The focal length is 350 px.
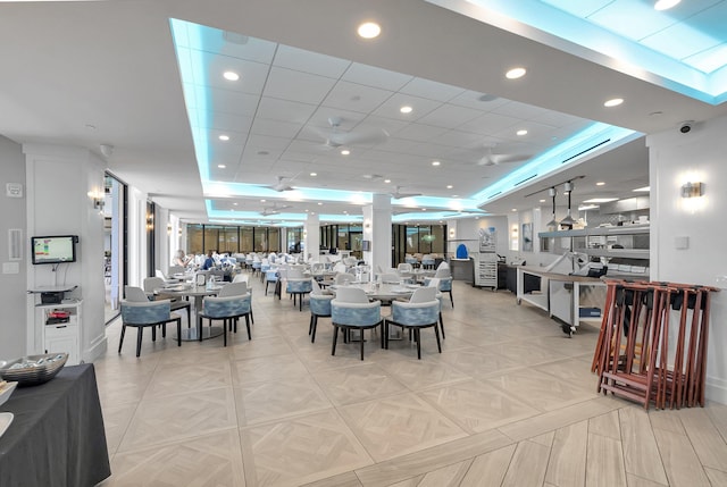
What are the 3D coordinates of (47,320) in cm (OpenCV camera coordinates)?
(-382, 93, 426)

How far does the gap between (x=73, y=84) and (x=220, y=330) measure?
4414 millimetres

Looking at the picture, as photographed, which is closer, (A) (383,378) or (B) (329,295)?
(A) (383,378)

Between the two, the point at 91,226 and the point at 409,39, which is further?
the point at 91,226

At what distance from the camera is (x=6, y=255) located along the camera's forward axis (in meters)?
4.37

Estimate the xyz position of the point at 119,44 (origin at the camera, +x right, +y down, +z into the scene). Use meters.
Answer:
(-1.57, -1.28, 2.28)

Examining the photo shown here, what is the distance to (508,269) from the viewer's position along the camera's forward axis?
11.1 meters

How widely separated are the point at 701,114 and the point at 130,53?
4.98 meters

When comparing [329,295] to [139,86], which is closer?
[139,86]

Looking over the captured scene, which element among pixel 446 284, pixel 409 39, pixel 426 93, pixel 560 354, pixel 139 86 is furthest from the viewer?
pixel 446 284

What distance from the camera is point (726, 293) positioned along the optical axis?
11.2 feet

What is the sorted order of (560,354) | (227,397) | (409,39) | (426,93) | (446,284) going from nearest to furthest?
(409,39) → (227,397) → (426,93) → (560,354) → (446,284)

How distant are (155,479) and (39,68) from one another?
2.99 metres

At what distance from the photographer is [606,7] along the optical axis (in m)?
2.60

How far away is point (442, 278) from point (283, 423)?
18.6 ft

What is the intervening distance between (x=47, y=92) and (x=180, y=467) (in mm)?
3164

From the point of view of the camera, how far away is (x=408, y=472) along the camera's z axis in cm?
236

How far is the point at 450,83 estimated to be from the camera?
2.90 m

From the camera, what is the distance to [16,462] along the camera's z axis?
1.26m

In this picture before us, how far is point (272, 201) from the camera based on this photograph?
11.6 metres

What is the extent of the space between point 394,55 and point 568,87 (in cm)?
155

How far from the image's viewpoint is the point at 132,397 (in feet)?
11.4

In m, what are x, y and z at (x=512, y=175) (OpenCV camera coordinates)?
(3.91, -1.78, 9.23)
